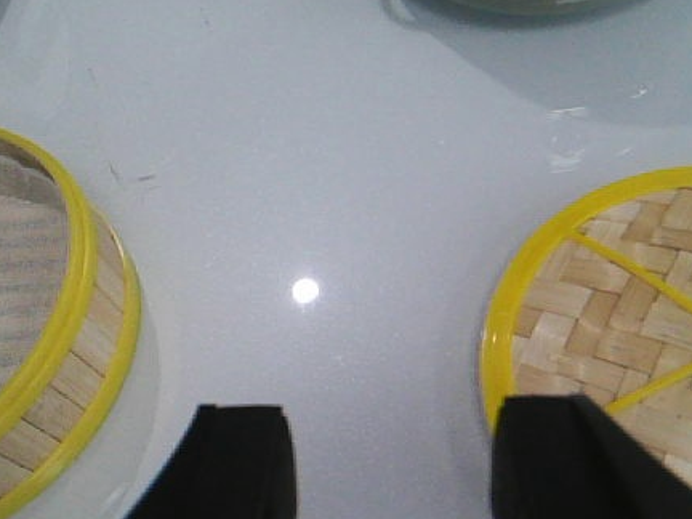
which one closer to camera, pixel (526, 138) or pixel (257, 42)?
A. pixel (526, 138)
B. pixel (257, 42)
A
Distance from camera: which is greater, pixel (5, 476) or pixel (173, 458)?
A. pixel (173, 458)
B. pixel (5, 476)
B
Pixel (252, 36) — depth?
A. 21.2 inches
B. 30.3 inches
A
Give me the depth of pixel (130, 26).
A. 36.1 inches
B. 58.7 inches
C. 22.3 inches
C
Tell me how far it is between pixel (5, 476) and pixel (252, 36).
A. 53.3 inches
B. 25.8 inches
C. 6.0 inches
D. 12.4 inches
D
